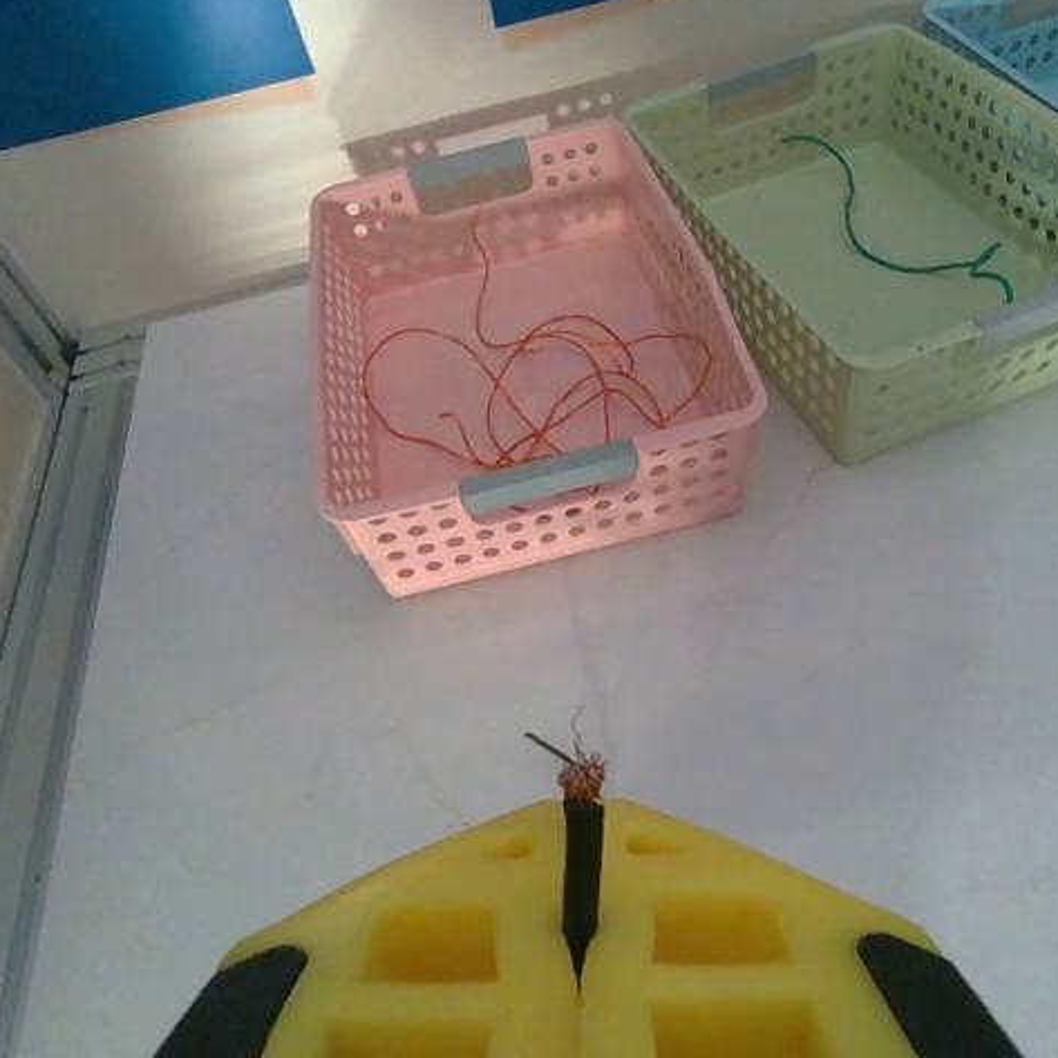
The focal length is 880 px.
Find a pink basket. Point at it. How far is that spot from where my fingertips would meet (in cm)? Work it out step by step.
Where the fingertips would meet: at (584, 847), depth: about 9.4 cm
Pink basket: at (560, 213), depth: about 60.2 cm
Ahead = object depth - fingertip depth = 60.2 - 9.4 = 50.8 cm
Right of the fingertips: about -0.8 cm
Down from the fingertips: about -24.5 cm
Total distance = sqrt(ahead^2 + right^2 + down^2) = sqrt(50.8^2 + (-0.8)^2 + (-24.5)^2) = 56.4 cm
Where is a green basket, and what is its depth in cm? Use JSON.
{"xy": [884, 359], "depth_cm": 40.0}
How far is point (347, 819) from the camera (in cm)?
39.0
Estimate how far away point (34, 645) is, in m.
0.492
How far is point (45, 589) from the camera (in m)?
0.518
